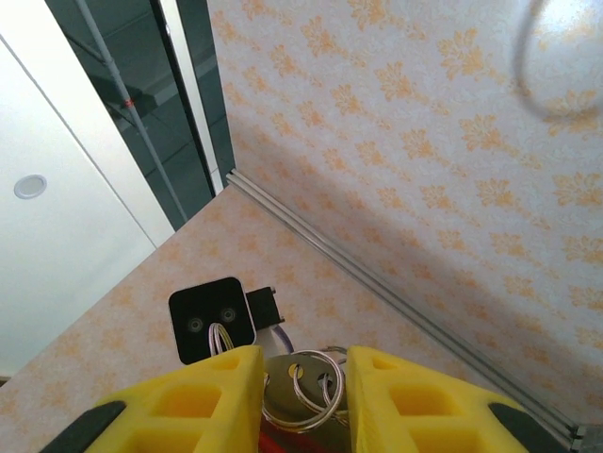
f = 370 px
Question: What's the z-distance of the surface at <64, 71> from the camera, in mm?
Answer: 1632 mm

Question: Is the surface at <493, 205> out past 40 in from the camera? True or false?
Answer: false

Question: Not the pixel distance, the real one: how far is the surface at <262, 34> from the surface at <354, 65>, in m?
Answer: 0.170 m

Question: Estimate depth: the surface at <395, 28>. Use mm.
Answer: 410 mm

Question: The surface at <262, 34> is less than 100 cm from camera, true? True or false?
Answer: true

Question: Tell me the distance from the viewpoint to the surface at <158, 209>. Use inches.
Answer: 107.1 in

